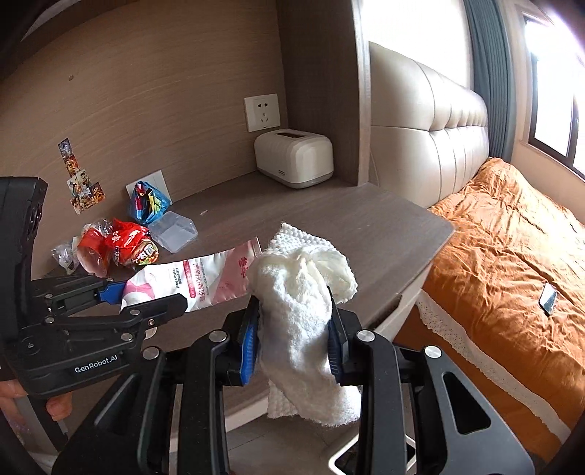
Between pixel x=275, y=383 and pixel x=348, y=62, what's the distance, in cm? 44.3 cm
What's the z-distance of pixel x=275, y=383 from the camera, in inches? 3.7 in
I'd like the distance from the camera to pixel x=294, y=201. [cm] 39.7 cm
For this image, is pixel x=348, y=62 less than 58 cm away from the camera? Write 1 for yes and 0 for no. 1
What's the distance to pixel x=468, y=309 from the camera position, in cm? 47.3 cm
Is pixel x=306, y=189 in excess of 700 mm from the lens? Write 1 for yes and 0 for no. 0
